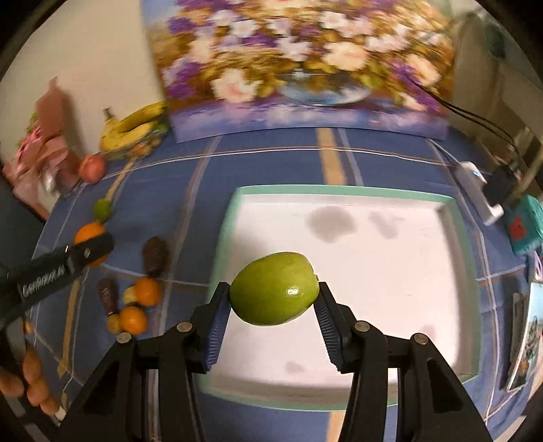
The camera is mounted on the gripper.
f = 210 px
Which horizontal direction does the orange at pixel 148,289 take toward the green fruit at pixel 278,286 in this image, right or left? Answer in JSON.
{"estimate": "right"}
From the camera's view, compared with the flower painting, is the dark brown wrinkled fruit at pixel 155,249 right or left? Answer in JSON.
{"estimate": "left"}
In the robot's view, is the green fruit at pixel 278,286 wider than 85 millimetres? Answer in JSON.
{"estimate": false}
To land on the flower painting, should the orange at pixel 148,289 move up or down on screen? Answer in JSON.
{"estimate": "up"}
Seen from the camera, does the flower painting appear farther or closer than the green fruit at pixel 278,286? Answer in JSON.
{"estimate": "farther"}
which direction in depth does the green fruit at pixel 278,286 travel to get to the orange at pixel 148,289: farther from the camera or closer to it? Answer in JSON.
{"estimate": "farther"}
